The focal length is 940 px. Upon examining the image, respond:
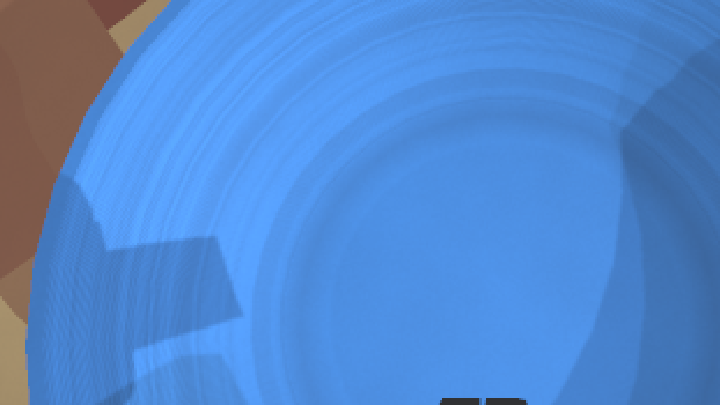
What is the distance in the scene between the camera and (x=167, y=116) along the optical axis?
7.44 inches

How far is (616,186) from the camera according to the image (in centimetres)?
19.4

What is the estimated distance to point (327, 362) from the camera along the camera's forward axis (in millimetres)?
197

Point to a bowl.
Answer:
[533, 230]

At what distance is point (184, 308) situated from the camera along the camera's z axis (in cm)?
19.3

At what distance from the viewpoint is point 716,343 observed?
0.603 ft

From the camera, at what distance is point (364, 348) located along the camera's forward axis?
196 millimetres

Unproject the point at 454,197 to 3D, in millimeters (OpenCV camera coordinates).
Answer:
(20, -1, 199)

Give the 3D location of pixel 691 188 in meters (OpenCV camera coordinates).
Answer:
(0.068, -0.003, 0.190)

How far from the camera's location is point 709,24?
180 millimetres

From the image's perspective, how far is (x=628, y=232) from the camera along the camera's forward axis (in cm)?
19.1
